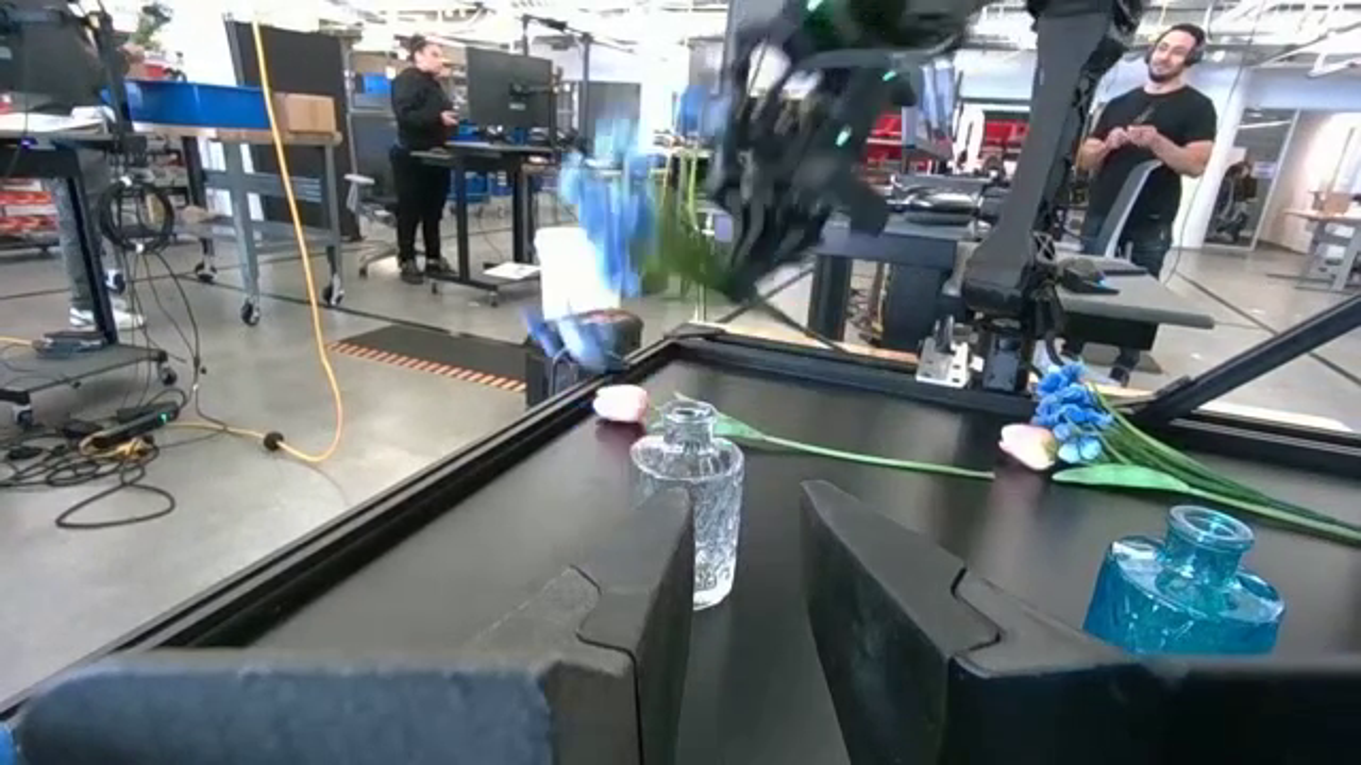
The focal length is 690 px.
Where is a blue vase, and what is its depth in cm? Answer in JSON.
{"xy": [1179, 604], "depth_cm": 27.6}
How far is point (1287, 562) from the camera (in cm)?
46.4
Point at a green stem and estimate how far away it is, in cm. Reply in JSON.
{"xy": [773, 438], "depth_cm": 59.3}
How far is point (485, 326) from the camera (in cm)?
375.3
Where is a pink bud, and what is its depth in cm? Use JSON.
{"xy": [622, 400], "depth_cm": 60.8}
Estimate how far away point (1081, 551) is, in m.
0.461
